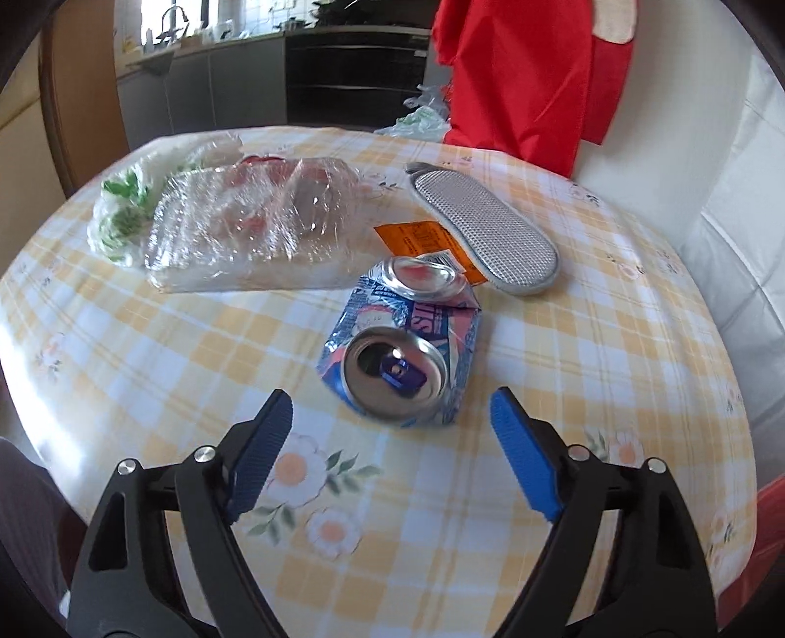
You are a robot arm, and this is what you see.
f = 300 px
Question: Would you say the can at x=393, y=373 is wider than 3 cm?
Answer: yes

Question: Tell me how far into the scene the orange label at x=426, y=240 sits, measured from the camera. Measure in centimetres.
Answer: Looks like 24 cm.

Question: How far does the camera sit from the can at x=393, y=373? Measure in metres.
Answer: The camera is 0.14 m from the can at x=393, y=373.

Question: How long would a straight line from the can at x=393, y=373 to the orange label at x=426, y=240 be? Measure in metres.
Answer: Straight line: 0.13 m.

